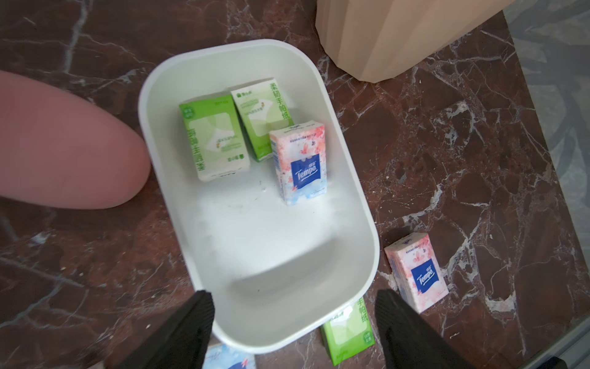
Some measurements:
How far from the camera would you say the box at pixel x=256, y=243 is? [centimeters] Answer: The distance between the lens and the box at pixel x=256, y=243 is 23 centimeters.
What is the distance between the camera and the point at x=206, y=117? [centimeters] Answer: From the viewpoint of this photo, the point at x=206, y=117 is 21 centimeters away.
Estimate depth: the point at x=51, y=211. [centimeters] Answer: From where the picture was taken, the point at x=51, y=211 is about 19 centimeters away.
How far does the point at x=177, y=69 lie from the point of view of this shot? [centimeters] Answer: Seen from the camera, the point at x=177, y=69 lies at a depth of 18 centimeters.
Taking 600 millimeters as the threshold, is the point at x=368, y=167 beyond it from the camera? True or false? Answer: false
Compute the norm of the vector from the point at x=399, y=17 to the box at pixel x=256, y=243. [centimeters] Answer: The 3D distance between the point at x=399, y=17 and the box at pixel x=256, y=243 comes to 25 centimeters.
